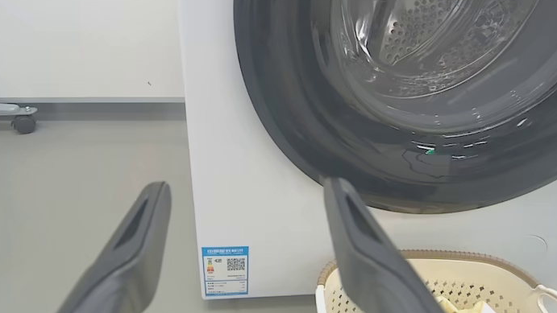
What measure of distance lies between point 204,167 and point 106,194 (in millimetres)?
443

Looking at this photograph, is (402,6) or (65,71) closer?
(402,6)

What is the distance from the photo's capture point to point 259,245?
1.762ft

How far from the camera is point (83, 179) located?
2.744 feet

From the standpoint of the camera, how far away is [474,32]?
46.0 cm

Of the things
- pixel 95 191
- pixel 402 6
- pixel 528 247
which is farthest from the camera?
pixel 95 191

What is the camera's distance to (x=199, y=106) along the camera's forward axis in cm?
40.8

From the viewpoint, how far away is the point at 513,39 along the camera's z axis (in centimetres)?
46.6

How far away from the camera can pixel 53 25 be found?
2.853 feet

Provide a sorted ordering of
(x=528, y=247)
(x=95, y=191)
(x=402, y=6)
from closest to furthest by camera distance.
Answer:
(x=402, y=6) → (x=528, y=247) → (x=95, y=191)

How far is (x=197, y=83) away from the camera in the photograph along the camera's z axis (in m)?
0.39

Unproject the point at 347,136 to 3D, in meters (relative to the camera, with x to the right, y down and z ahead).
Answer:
(0.071, -0.022, 0.429)

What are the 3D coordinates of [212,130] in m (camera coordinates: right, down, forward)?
(-0.071, -0.028, 0.427)

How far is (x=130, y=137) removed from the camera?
985 mm

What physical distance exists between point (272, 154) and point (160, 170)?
49.5cm

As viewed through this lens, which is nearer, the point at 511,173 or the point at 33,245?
the point at 511,173

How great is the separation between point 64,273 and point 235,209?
0.35 m

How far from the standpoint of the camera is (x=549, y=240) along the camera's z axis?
24.18 inches

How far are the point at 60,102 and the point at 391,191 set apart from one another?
0.92 metres

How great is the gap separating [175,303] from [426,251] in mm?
366

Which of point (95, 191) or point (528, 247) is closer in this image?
point (528, 247)

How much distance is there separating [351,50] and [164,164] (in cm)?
59.6

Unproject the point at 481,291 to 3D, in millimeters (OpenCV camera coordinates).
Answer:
(261, 174, 558)
